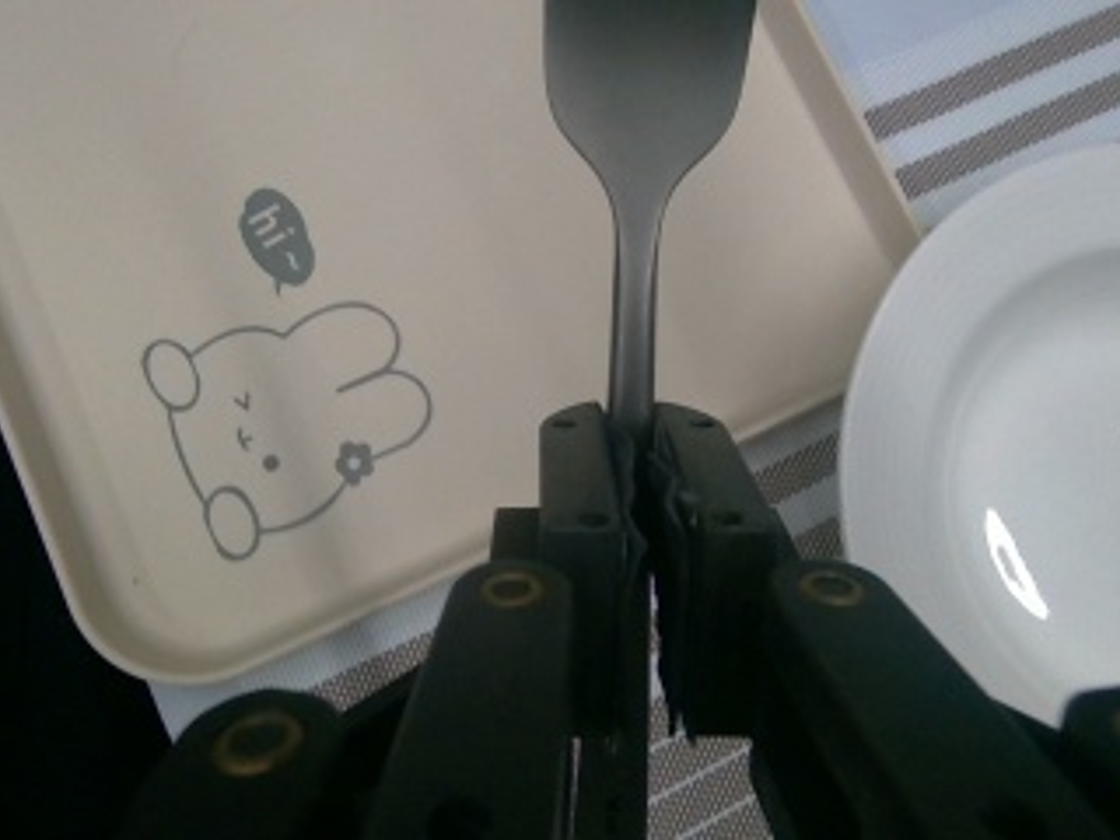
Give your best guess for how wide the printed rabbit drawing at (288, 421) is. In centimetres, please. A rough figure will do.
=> About 7 centimetres across.
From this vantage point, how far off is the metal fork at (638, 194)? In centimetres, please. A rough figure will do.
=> I'd say 9 centimetres.
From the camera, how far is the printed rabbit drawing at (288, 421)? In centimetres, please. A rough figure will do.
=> 22 centimetres.
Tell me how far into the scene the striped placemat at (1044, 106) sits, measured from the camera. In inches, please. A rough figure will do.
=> Approximately 10 inches.
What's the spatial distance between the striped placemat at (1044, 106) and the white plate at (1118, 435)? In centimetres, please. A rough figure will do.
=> 12 centimetres
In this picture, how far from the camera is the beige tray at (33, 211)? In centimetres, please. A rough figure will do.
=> That's 22 centimetres.
